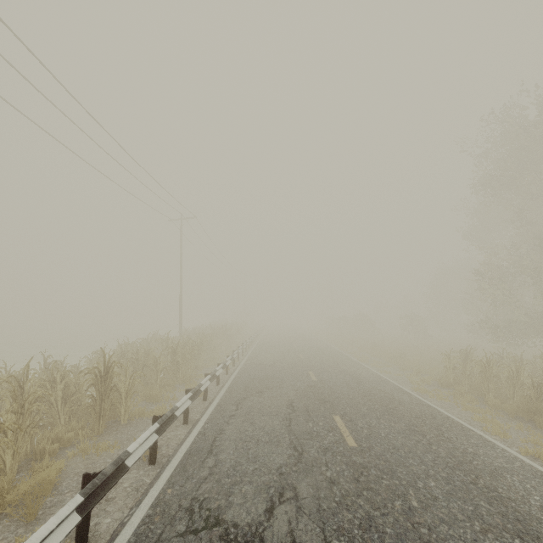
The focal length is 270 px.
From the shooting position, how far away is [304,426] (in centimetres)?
684

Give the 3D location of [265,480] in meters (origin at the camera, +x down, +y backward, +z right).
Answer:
(3.56, -4.62, -0.09)

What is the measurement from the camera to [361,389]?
10.5 meters

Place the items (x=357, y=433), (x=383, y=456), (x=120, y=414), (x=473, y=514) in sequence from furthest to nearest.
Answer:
1. (x=120, y=414)
2. (x=357, y=433)
3. (x=383, y=456)
4. (x=473, y=514)

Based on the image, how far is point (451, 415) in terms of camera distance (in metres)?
8.27

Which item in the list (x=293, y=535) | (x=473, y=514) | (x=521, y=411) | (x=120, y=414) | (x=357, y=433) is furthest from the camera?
(x=521, y=411)

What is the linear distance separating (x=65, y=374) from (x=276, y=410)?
19.5ft

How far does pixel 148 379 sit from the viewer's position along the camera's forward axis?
11.1 meters

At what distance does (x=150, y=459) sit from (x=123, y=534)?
1.94 meters

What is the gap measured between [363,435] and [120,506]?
500 centimetres

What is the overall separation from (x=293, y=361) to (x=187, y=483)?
12093mm

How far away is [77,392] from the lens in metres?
7.64

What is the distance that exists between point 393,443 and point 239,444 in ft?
11.2

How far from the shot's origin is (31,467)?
529 cm

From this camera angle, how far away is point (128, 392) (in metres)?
7.26

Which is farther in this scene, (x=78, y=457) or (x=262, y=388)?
(x=262, y=388)

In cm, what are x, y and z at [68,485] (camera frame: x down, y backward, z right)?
(374, -475, -355)

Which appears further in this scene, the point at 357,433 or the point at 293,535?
the point at 357,433

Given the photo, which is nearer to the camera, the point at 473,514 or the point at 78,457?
the point at 473,514

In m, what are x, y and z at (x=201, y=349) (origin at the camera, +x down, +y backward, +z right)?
(4.12, -14.42, -3.72)

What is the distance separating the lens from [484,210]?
86.8 ft
